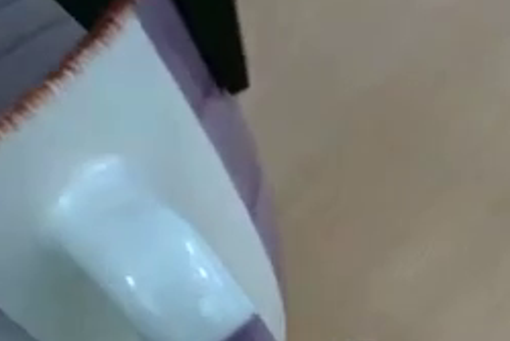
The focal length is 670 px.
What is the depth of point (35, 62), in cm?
15.3
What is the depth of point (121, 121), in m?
0.102
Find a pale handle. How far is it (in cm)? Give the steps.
Pixel: (151, 286)
Edges: (137, 333), (220, 263)
Apparent size = √((220 − 137)² + (333 − 263)²) = 109 px
Real size ≈ 1.5 cm
Distance from the camera = focal length × real size ÷ apparent size = 670 × 1.5 ÷ 109 = 9.2 cm
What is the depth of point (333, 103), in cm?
22.2
